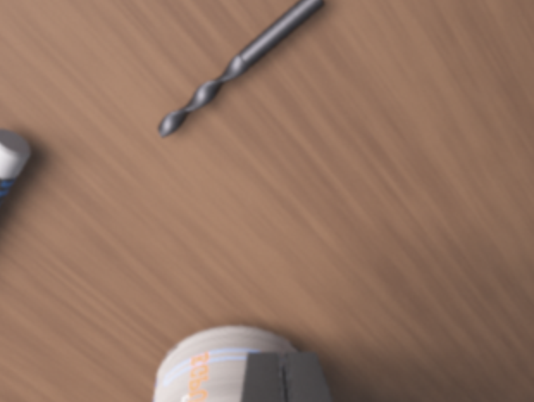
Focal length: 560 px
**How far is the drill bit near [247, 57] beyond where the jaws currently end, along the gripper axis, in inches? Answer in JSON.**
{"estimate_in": 2.7}

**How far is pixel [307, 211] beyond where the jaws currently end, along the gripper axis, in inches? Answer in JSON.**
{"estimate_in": 3.0}

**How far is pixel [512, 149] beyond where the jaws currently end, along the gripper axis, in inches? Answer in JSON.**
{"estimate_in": 3.0}

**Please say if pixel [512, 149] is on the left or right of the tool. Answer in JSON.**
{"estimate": "right"}

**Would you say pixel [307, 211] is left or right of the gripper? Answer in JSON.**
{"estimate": "right"}

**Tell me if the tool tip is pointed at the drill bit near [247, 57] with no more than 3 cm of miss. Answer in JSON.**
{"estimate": false}

